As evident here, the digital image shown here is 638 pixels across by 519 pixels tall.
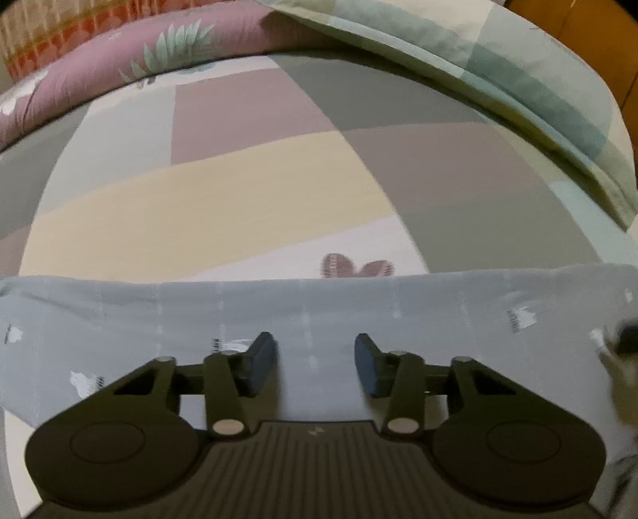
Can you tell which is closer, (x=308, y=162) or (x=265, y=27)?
(x=308, y=162)

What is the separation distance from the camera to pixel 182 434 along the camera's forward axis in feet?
0.175

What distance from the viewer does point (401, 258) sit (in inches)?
7.72

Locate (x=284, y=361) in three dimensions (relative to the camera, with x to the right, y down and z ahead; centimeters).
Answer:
(-1.8, 5.0, 15.5)

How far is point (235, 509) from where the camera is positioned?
0.036 metres

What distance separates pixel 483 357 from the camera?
0.159 m

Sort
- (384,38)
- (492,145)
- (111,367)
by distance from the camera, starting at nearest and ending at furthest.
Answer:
(111,367), (492,145), (384,38)

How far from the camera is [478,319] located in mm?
173

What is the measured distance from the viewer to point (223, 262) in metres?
0.185

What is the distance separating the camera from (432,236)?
0.208 metres

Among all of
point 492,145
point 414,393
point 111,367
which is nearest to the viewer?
point 414,393

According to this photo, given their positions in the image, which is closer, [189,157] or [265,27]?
[189,157]

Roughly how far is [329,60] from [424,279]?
42.9cm

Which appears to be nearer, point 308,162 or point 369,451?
point 369,451

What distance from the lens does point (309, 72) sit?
37.5 cm

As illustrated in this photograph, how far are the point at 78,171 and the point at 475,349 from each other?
0.406 m

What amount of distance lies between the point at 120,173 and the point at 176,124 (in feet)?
0.300

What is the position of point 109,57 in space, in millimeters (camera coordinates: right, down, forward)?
(-362, -367, 314)

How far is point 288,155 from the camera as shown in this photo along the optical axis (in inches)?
9.88

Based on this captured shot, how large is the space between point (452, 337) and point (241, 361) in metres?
0.128

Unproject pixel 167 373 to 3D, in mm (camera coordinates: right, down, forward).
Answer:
(-49, 34, 82)

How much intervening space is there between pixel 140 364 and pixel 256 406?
73mm

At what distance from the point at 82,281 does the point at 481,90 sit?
511 mm
